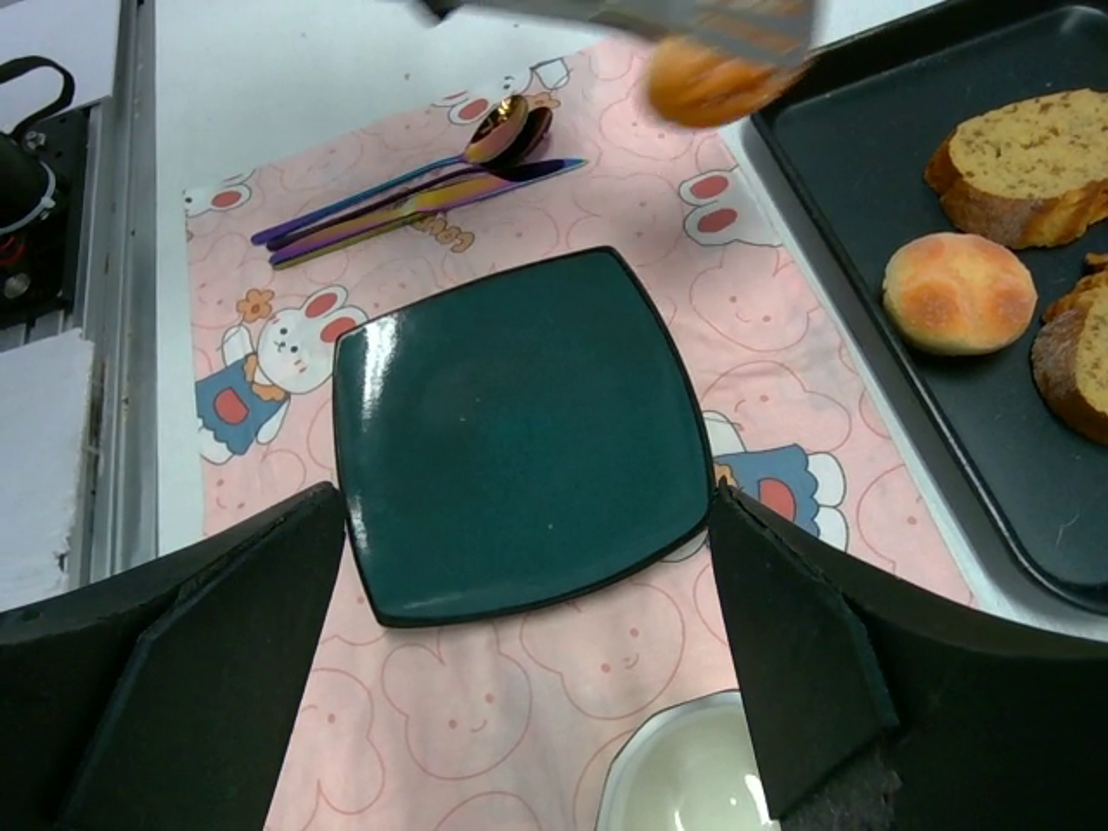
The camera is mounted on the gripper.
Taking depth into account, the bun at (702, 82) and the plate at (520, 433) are 7 inches apart.
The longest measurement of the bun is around 2 inches.
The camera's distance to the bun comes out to 11 inches.
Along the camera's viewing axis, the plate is 14 inches out.
